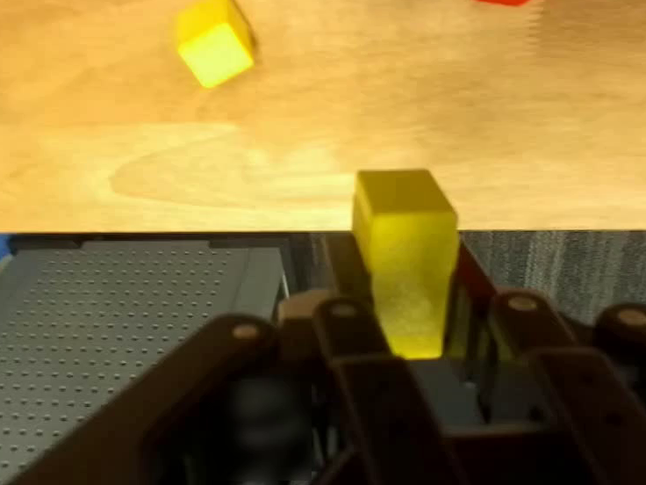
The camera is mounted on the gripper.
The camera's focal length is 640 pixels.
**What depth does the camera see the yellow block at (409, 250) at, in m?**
0.140 m

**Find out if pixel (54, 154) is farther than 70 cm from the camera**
no

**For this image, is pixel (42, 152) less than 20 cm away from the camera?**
no

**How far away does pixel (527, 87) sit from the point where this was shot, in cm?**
30.2 cm

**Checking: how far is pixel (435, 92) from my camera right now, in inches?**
12.3 in

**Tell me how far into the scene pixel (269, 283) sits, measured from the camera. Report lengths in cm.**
98.6 cm

